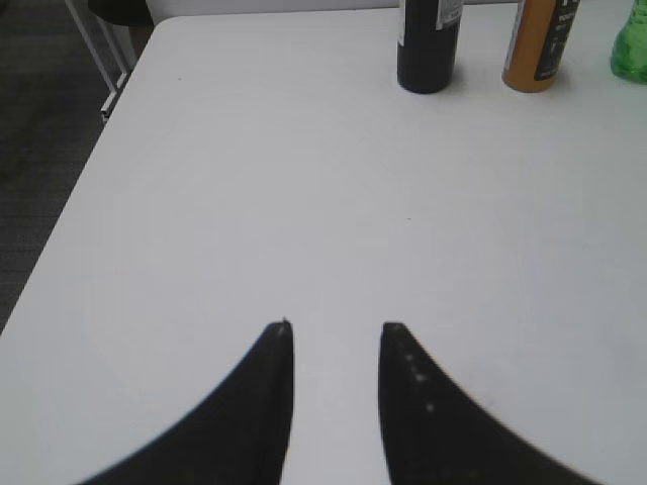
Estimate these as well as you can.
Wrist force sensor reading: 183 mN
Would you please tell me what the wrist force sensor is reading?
The wrist force sensor is reading 183 mN.
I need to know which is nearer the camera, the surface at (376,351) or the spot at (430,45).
surface at (376,351)
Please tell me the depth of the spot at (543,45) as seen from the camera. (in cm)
47.3
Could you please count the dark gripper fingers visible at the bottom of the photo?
There are two gripper fingers visible.
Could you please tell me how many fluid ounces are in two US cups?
There are 16 US fluid ounces in two US cups.
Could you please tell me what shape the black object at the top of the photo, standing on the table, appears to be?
It appears to be cylindrical.
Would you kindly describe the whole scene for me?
A mostly empty white tabletop fills the view, with a few containers partly visible along its far edge. The dark tips of a gripper reach in from the bottom, and a dark floor can be seen on the left.
